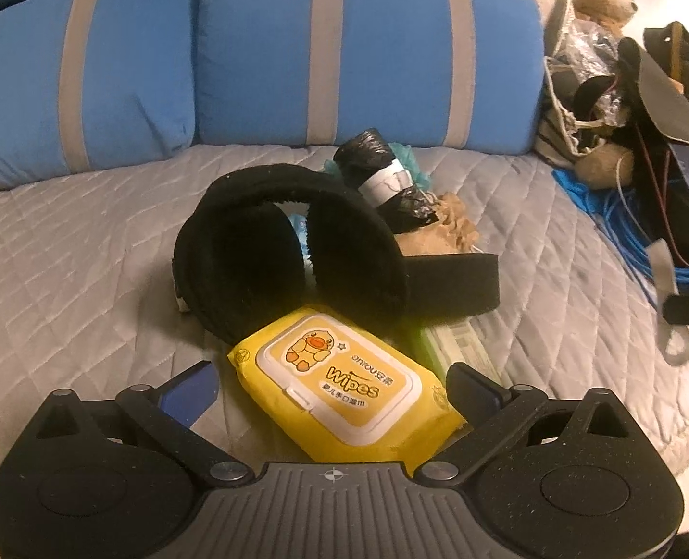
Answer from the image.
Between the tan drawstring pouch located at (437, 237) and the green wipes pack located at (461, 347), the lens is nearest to the green wipes pack.
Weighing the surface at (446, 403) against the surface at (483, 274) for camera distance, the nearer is the surface at (446, 403).
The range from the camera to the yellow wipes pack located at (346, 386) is 0.189 metres.
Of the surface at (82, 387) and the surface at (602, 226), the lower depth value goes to the surface at (82, 387).
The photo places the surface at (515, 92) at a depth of 0.482 metres.
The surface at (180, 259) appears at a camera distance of 0.186 metres.
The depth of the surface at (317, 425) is 0.174 metres.
